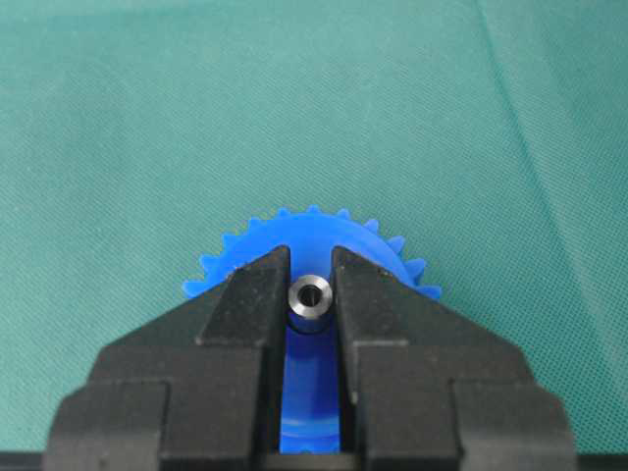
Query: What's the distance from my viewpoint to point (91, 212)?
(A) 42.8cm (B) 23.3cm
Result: B
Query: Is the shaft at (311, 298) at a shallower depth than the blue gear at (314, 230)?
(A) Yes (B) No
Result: A
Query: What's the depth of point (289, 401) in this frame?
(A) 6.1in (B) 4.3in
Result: A
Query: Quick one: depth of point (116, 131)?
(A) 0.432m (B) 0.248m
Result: B
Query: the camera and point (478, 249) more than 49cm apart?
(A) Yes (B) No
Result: B
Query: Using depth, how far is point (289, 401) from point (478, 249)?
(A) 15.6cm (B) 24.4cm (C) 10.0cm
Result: C
